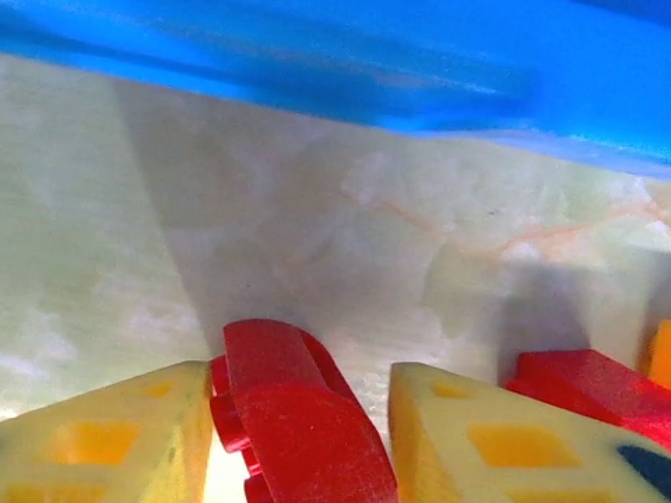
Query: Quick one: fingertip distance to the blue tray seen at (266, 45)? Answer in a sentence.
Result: It measures 2.3 in.
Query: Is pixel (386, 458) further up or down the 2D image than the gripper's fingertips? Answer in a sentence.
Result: In the 2D image, pixel (386, 458) appears further down.
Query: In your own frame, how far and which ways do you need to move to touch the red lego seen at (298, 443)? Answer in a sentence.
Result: Head 0.0 in to the left, 0.2 in down and 0.6 in back.
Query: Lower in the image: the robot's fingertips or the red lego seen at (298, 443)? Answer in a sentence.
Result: In the image, the red lego seen at (298, 443) appears lower than the robot's fingertips.
